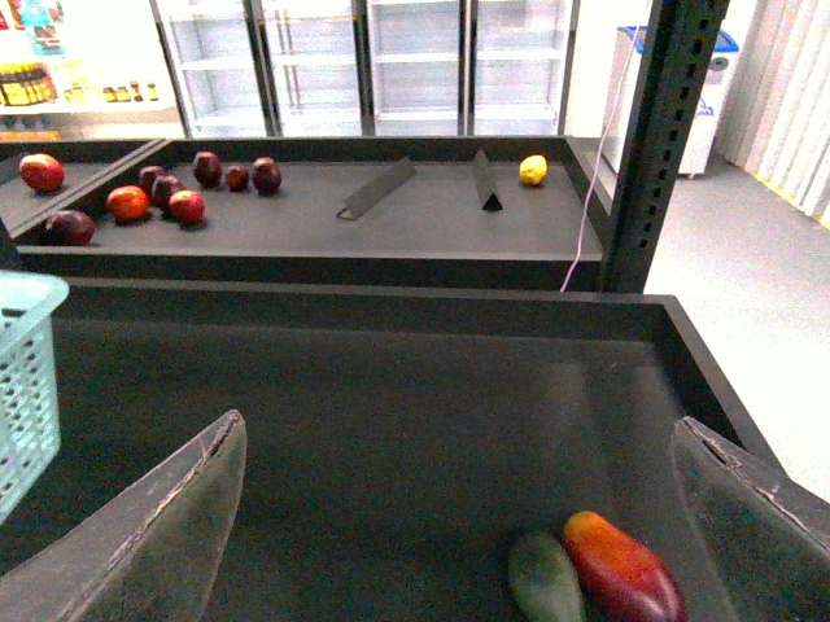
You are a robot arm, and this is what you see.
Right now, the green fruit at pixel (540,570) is 0.404 metres from the gripper tips.
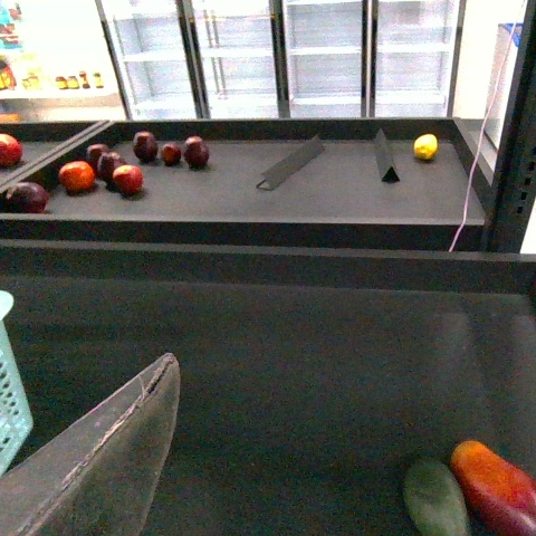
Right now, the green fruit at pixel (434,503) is 0.400 metres from the gripper tips.
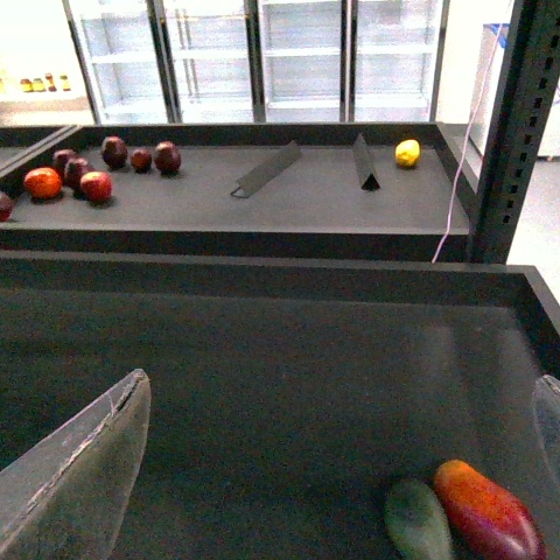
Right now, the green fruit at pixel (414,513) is 0.404 metres from the gripper tips.
